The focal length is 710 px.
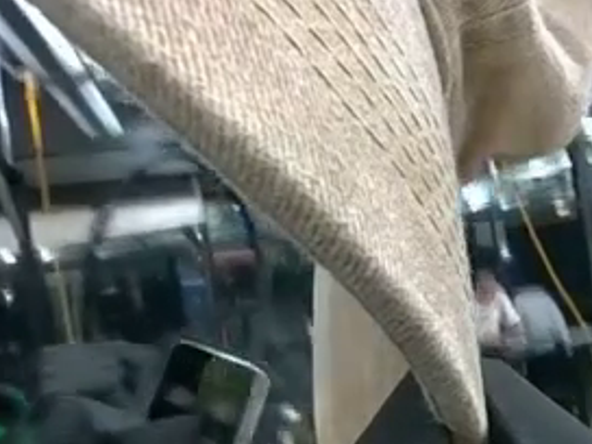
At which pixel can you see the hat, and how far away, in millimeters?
(340, 131), 87 millimeters

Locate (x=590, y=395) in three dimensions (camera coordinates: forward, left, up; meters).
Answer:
(3.900, -1.733, -1.014)

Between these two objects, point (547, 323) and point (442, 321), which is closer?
point (442, 321)

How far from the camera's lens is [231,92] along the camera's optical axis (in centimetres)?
8.0

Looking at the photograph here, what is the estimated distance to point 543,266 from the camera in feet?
13.301

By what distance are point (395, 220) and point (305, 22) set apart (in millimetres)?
26

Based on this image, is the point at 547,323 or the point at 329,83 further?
the point at 547,323

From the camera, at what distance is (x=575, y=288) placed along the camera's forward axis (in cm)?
399.5

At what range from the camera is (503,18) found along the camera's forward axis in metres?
0.131

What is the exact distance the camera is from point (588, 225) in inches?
157.77

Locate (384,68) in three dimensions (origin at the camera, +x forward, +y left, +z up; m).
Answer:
(0.095, -0.012, 0.020)

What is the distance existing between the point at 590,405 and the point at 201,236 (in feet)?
7.941

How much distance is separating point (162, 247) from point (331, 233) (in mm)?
3784

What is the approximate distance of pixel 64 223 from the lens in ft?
12.750

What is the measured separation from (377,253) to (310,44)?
0.089 ft

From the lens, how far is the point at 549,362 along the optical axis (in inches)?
157.03

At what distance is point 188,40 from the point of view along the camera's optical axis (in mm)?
80
